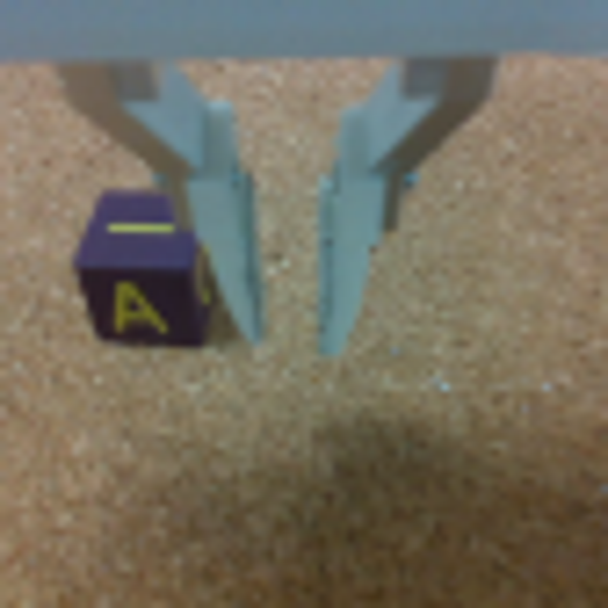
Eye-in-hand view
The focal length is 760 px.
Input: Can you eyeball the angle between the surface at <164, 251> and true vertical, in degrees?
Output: approximately 87 degrees
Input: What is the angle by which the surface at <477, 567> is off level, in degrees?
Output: approximately 0 degrees
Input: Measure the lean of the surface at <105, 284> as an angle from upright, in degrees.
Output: approximately 3 degrees
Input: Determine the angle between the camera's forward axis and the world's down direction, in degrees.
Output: approximately 43 degrees
